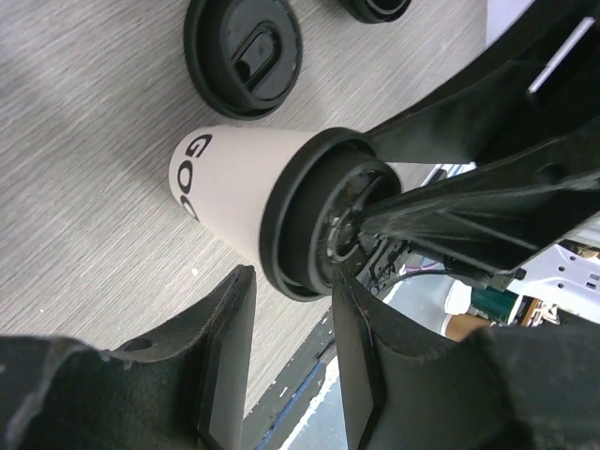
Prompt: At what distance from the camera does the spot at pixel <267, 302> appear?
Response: Its depth is about 13.6 inches.

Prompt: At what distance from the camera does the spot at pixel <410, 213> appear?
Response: Its depth is about 6.5 inches.

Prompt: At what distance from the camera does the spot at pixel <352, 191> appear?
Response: Its depth is about 6.5 inches.

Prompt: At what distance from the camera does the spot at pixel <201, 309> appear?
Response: Its depth is about 3.8 inches.

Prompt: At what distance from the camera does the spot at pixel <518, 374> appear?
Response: Its depth is about 1.3 inches.

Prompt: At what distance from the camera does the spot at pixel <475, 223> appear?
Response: Its depth is about 6.6 inches.

